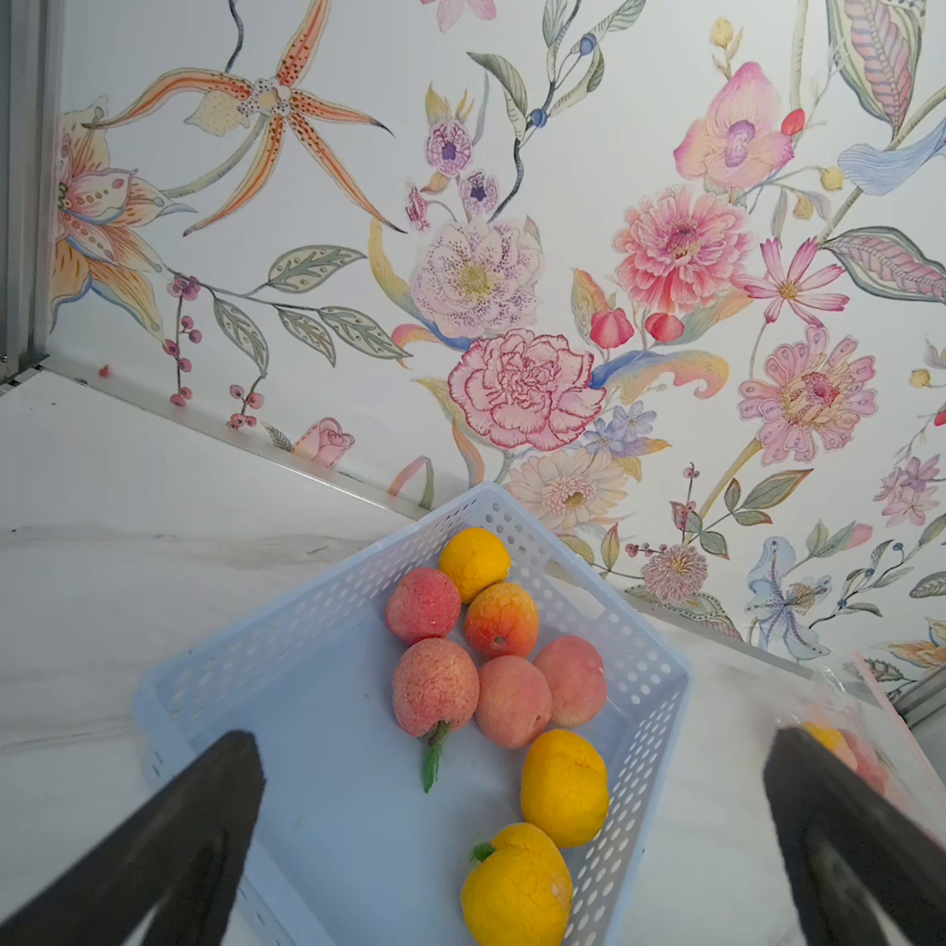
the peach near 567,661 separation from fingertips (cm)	36
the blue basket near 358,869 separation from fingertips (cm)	29
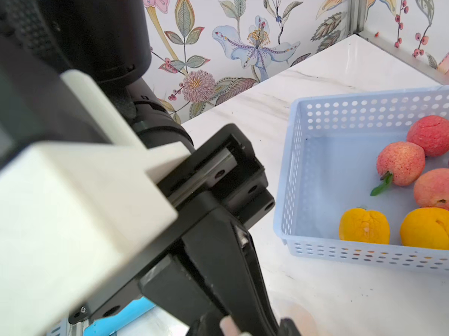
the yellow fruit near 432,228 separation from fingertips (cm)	30
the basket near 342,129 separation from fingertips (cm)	44
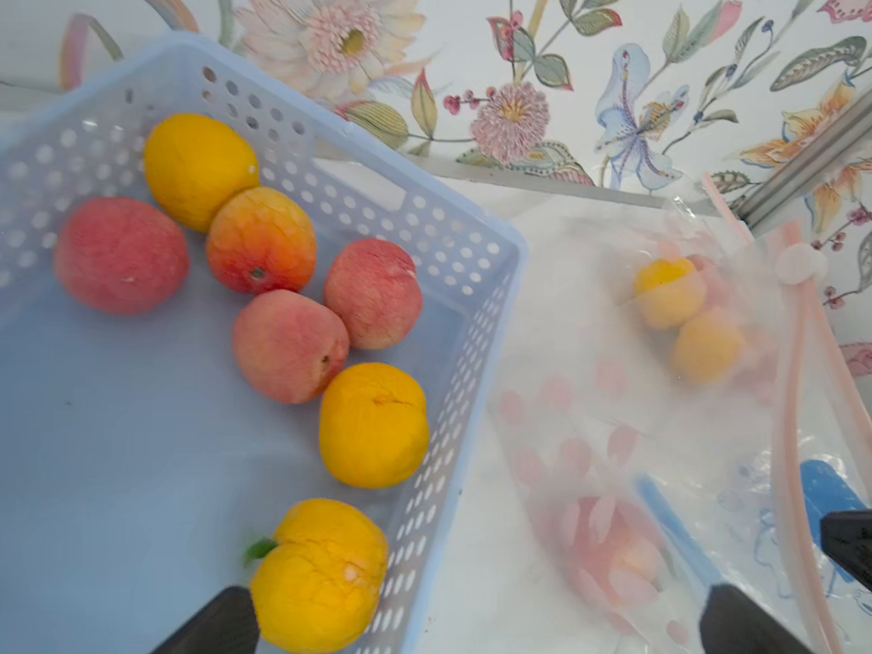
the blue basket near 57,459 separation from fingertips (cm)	24
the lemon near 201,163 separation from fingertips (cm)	28
